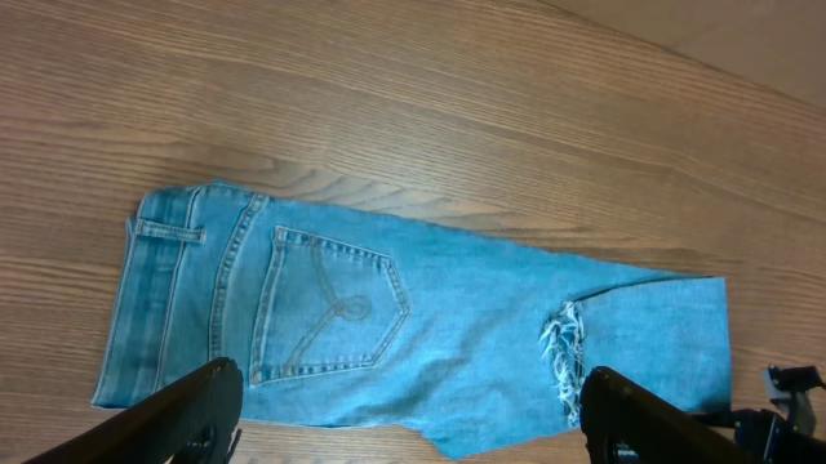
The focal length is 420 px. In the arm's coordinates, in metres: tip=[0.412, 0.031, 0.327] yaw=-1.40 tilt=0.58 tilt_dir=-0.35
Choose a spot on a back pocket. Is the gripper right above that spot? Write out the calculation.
Back pocket: pixel (333, 309)
Where the gripper would land: (307, 277)
Offset right in the picture ≈ 0.026 m
Offset up in the picture ≈ -0.032 m
Picture right, in the arm's axes = (cos(yaw), sin(yaw)) = (cos(-1.40), sin(-1.40)) = (0.170, -0.985)
Picture up, in the arm's axes = (-sin(yaw), cos(yaw)) = (0.985, 0.170)
Move = offset right × picture right + offset up × picture up = 0.026 × (0.170, -0.985) + (-0.032) × (0.985, 0.170) = (-0.027, -0.031) m
Target = tip + move = (0.412, 0.031) + (-0.027, -0.031) = (0.385, 0.000) m
Length of the move = √((-0.027)² + (-0.031)²) = 0.041 m
Lined up (within 0.02 m)? 0.041 ≥ 0.02, so no
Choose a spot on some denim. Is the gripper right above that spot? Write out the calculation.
Denim: pixel (429, 328)
Where the gripper would land: (307, 277)
Offset right in the picture ≈ 0.128 m
Offset up in the picture ≈ -0.054 m
Picture right, in the arm's axes = (cos(yaw), sin(yaw)) = (cos(-1.40), sin(-1.40)) = (0.170, -0.985)
Picture up, in the arm's axes = (-sin(yaw), cos(yaw)) = (0.985, 0.170)
Move = offset right × picture right + offset up × picture up = 0.128 × (0.170, -0.985) + (-0.054) × (0.985, 0.170) = (-0.031, -0.135) m
Target = tip + move = (0.412, 0.031) + (-0.031, -0.135) = (0.381, -0.104) m
Length of the move = √((-0.031)² + (-0.135)²) = 0.139 m
Lined up (within 0.02 m)? 0.139 ≥ 0.02, so no
